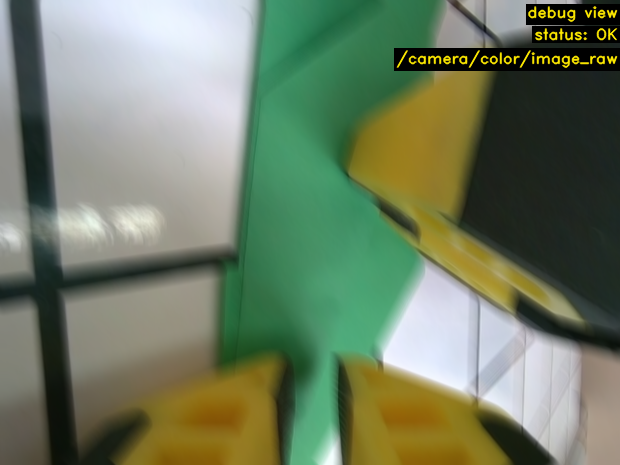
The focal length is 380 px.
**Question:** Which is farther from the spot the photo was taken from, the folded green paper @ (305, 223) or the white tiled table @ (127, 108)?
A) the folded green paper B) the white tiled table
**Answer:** A

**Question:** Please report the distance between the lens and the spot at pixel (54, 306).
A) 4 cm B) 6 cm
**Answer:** B

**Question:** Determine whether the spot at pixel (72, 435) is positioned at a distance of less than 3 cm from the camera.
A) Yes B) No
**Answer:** B

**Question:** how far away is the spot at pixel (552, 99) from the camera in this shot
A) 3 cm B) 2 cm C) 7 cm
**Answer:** C

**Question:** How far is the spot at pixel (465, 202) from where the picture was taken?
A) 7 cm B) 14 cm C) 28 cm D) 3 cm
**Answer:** A

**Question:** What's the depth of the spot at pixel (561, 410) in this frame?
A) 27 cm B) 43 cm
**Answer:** B

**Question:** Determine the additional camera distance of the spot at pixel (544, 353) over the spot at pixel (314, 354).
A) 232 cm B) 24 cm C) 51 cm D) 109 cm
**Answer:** B

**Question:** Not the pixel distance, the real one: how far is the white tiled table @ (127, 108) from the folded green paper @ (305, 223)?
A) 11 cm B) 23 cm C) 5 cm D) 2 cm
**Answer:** C

